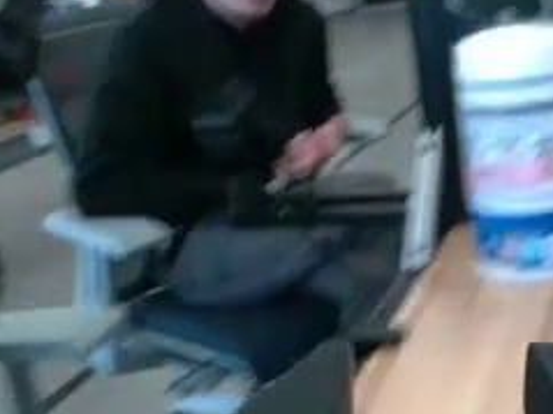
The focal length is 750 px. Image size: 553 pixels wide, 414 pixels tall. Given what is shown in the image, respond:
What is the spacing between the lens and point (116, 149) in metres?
1.38

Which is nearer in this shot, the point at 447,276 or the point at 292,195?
the point at 447,276

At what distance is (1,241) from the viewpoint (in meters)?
3.78

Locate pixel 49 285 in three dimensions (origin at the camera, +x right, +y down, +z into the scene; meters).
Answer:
(-0.965, 0.344, 3.370)

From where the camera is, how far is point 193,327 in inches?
58.26

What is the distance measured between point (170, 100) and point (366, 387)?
96.1 centimetres

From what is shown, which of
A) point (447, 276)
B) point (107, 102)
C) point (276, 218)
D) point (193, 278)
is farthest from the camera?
point (193, 278)

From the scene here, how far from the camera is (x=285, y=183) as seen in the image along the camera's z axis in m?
0.94

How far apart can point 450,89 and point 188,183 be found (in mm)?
713

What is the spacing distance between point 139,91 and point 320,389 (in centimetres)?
133.8

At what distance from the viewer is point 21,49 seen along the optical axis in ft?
2.04

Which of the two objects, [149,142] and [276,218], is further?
[149,142]

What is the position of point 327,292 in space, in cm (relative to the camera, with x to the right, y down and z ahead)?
(10.4, 17.0, 148.9)

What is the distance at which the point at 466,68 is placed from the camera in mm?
626

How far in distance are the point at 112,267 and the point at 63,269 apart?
2.11 metres

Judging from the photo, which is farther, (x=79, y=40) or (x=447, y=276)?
(x=79, y=40)

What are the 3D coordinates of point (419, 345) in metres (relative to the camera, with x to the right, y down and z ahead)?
(0.115, 0.111, 0.587)

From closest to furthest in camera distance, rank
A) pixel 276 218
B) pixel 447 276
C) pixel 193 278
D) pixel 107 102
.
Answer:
pixel 447 276 < pixel 276 218 < pixel 107 102 < pixel 193 278

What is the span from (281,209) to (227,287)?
594 mm

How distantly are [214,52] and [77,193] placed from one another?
0.56 metres

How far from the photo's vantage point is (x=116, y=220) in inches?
53.75

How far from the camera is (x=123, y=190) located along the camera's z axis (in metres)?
1.37

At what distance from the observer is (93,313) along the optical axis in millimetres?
938
